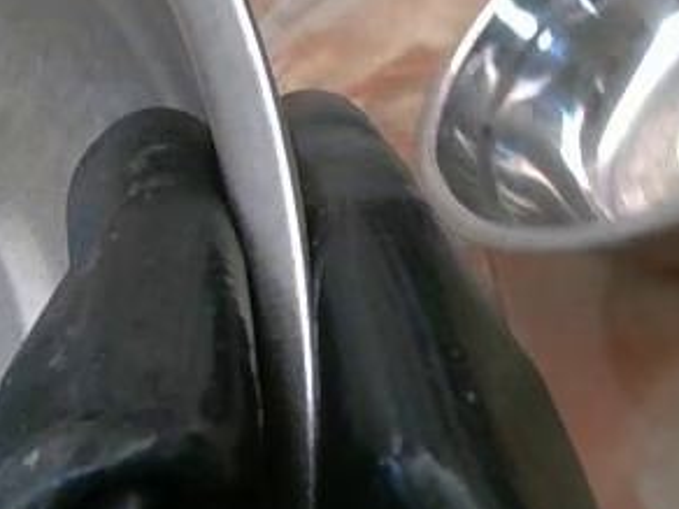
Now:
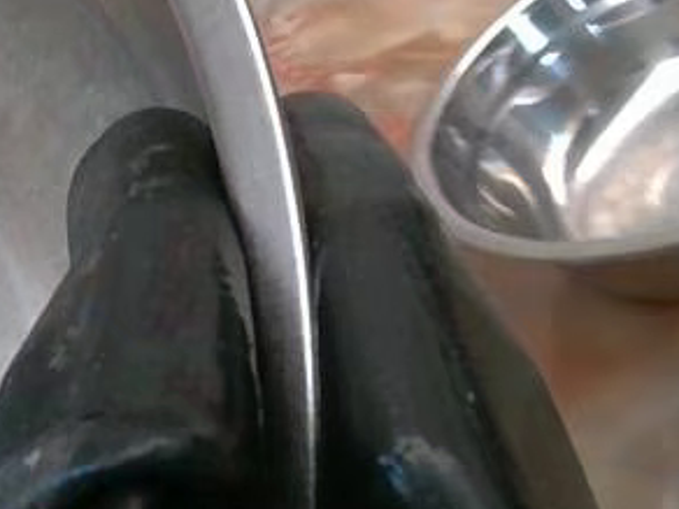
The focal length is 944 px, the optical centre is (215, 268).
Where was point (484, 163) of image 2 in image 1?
[497, 161]
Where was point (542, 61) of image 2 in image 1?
[539, 45]
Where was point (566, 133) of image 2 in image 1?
[577, 114]
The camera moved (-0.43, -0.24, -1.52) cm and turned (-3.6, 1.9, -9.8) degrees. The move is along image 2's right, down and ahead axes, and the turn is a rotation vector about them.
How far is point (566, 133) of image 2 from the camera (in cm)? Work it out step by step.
Match in image 1: (577, 114)
Lens distortion: small
Without the rotation = (577, 114) rotated by (3.6, -1.9, 9.8) degrees = (571, 116)
Parallax in y = 116 − 133 = -17 px
Pixels from centre = 116 − 268 = -152 px
Depth = (focal length × move down − pixels from centre × move ahead) ÷ parallax = (944 × (-0.24) − (-152) × (-1.52)) ÷ (-17) = (-226.56 − 231.04) ÷ (-17) = -457.6 ÷ (-17) = 26.9 cm
